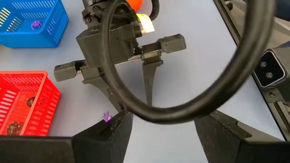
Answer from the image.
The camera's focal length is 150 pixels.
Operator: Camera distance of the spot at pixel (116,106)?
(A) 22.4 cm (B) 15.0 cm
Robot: A
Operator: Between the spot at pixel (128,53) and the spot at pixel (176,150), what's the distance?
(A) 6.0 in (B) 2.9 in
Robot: A
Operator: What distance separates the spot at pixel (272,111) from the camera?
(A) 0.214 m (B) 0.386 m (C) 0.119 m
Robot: A
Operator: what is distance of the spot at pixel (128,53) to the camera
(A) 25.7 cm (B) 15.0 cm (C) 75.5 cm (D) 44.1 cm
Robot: B
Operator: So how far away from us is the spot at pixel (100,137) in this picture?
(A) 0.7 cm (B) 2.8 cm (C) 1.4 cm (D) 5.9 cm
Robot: D
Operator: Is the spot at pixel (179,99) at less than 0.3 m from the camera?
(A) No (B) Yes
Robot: B
